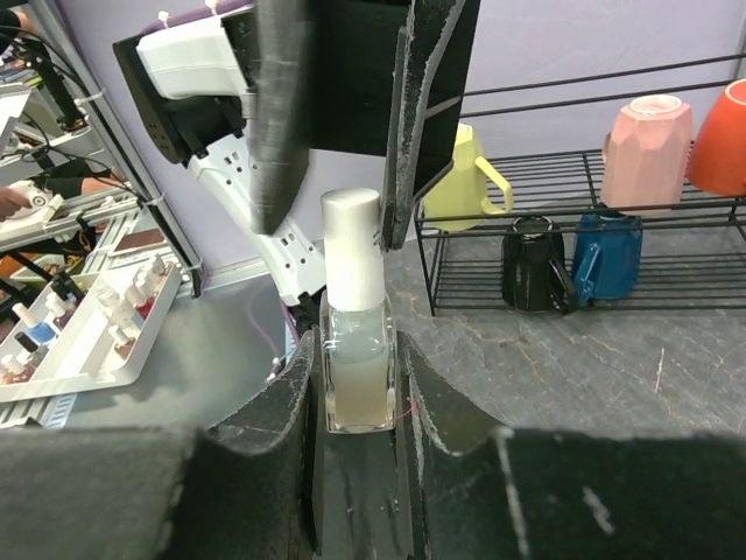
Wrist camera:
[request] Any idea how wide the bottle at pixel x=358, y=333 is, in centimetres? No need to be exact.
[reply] 2 centimetres
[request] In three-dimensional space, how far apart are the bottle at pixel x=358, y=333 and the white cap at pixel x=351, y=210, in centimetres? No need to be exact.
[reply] 3 centimetres
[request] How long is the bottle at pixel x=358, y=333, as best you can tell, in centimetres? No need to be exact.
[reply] 7 centimetres
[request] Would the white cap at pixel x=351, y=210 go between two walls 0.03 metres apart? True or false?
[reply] True
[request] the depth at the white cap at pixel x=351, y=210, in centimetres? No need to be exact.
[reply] 11 centimetres
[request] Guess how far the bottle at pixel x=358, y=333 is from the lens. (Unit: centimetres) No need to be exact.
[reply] 12 centimetres
